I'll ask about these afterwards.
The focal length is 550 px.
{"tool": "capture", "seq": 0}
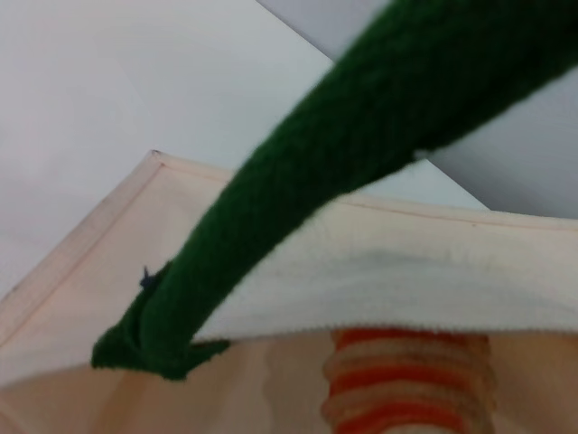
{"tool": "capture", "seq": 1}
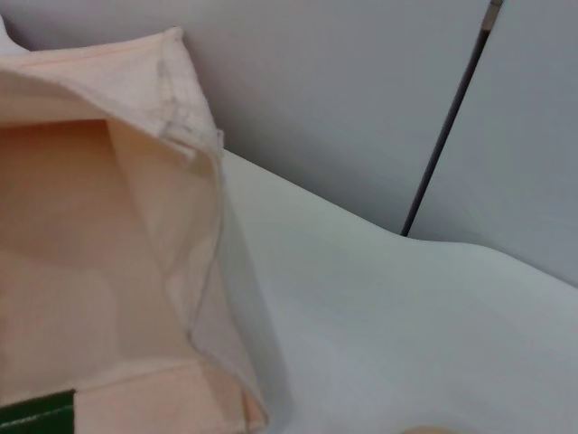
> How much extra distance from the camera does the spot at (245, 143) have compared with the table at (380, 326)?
114 millimeters
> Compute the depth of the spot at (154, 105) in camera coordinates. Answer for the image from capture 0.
447 millimeters
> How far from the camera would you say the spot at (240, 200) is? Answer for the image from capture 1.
328 millimeters
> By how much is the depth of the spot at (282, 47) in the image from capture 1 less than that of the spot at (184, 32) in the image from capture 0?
224 millimeters
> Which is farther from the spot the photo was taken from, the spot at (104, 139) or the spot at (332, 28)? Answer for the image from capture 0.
The spot at (332, 28)
